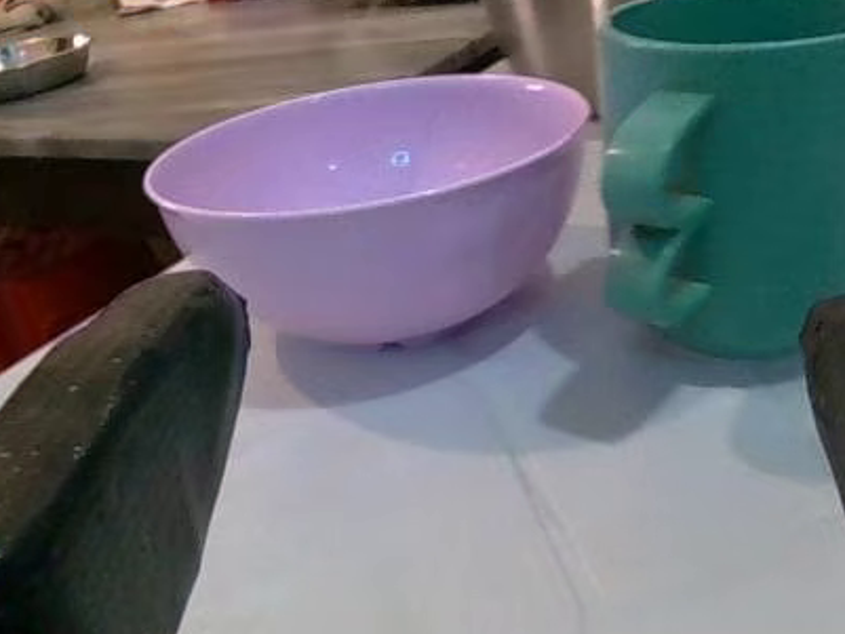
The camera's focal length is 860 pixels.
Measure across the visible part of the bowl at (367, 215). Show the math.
Real size ~ 11.5 cm
Opposite edges: (177, 242), (573, 186)
Size in the image = sqrt((573 - 177)**2 + (242 - 186)**2) = 400 px
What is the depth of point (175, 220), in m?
0.237
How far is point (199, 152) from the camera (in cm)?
29.5
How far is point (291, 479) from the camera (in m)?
0.224
